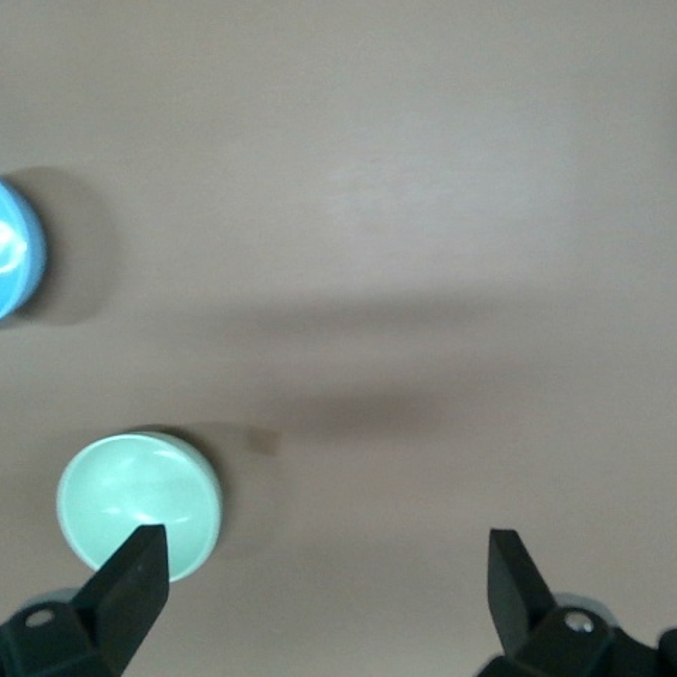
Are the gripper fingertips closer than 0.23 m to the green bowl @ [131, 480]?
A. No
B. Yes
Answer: A
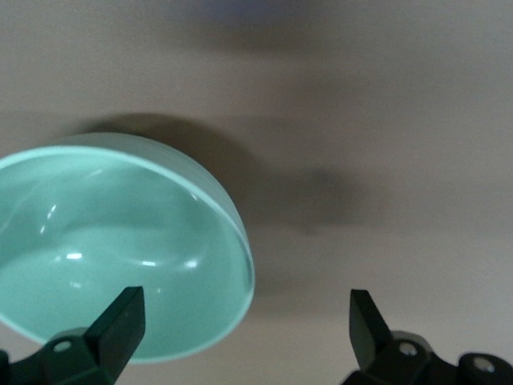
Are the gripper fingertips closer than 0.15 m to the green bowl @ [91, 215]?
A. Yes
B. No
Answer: A
